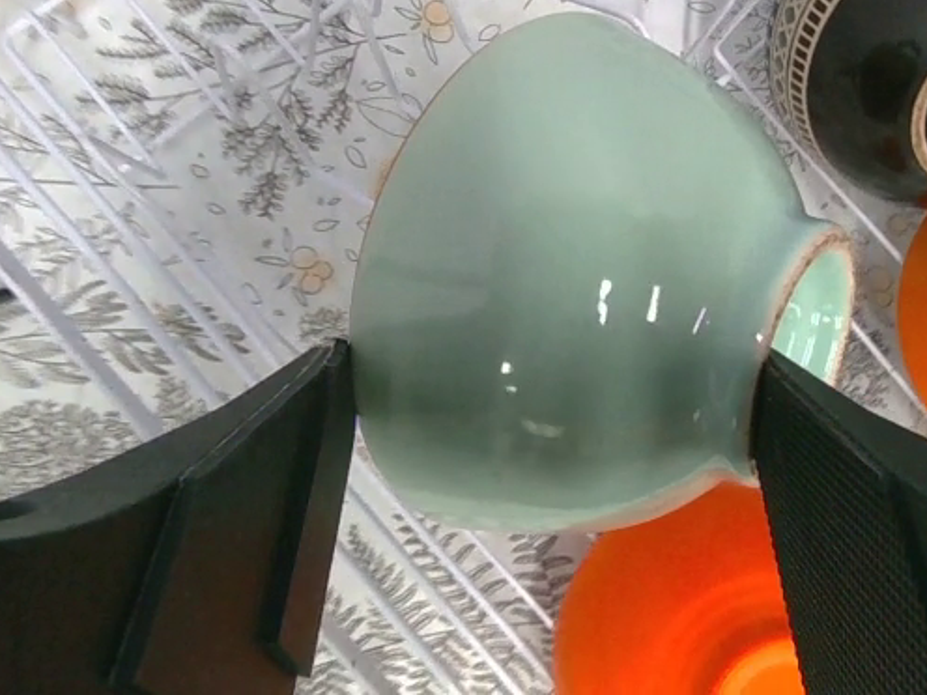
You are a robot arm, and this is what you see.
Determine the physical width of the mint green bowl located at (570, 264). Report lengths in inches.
3.2 inches.
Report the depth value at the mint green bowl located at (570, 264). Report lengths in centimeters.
13.3 centimeters.
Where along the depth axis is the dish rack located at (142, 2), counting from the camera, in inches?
11.8 inches.
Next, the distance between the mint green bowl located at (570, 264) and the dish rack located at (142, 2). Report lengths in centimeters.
24.9 centimeters.
